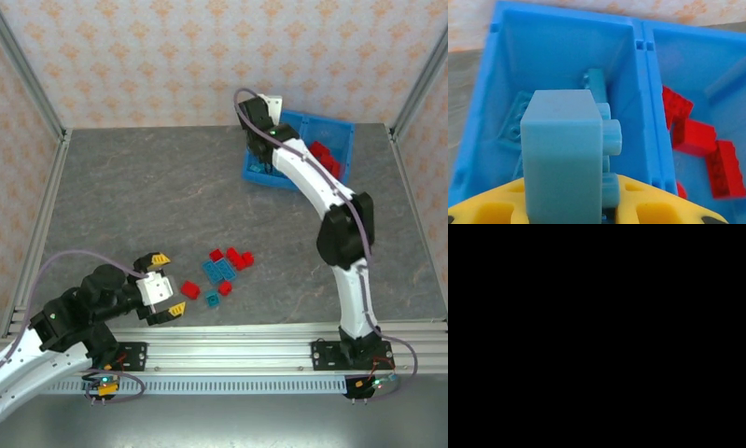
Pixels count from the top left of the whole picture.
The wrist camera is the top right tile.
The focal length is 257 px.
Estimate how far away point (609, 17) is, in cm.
26.7
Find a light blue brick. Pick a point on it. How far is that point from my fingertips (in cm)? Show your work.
Where the fingertips would meet: pixel (577, 187), depth ≈ 9.3 cm
Light blue brick: pixel (560, 159), depth ≈ 6.0 cm
Ahead = object depth − fingertip depth = 6.0 − 9.3 = -3.3 cm
Right of the fingertips ≈ -0.4 cm
Down from the fingertips ≈ -1.9 cm
Straight-line distance = √(ahead² + right² + down²) = √((-3.3)² + (-0.4)² + (-1.9)²) = 3.8 cm
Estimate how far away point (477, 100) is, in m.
0.202
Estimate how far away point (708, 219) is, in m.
0.062
